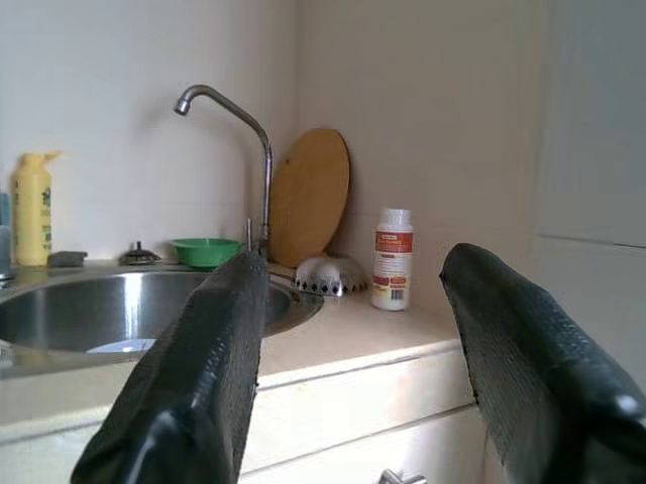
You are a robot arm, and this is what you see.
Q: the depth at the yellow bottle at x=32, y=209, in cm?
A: 66.5 centimeters
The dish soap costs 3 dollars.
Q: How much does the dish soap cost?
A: The dish soap costs 3 dollars.
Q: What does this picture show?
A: Two black gripper fingers are in front of a kitchen counter with a metal sink and tap, a round wooden board, a green bowl, a yellow bottle and a white bottle.
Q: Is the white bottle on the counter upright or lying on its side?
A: It is upright.
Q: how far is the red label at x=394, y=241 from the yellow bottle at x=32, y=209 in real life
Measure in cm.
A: 58.4 centimeters
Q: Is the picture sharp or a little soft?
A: The picture is a little soft and grainy.
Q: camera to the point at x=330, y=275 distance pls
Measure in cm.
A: 61.1 centimeters
